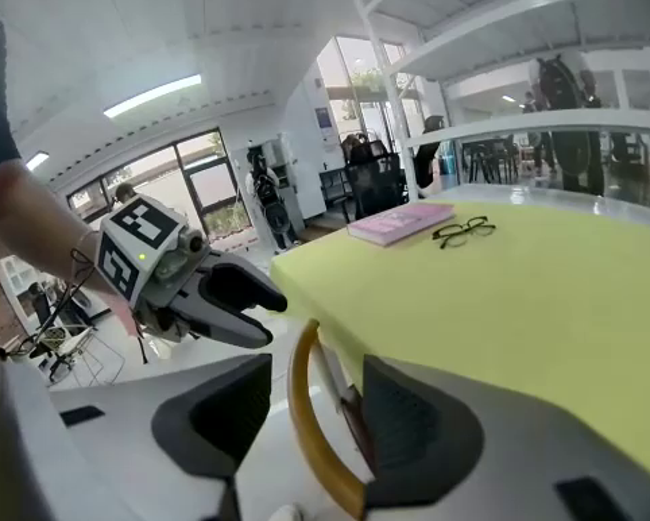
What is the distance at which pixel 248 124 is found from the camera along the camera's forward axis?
10.897ft

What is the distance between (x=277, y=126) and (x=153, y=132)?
234.9 cm

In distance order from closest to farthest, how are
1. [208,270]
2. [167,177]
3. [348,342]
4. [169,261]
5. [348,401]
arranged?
[169,261] < [208,270] < [348,342] < [348,401] < [167,177]

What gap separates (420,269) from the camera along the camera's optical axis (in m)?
0.31

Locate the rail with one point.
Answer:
(306, 444)

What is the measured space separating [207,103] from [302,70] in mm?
1827

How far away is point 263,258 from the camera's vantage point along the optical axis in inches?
123.13

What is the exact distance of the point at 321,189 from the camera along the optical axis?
400.8 cm

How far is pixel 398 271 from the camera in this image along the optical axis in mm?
317

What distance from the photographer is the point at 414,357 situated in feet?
0.57

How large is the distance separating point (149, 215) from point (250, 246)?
3791mm

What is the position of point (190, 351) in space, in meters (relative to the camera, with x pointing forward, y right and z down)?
(1.430, -1.115, 0.771)

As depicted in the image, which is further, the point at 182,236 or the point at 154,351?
the point at 154,351

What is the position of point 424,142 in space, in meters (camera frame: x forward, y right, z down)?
(0.904, 0.510, -0.596)

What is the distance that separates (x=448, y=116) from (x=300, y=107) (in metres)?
3.53

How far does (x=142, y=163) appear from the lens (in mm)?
2840

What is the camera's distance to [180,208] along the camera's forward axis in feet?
11.18

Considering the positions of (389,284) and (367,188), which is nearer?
(389,284)
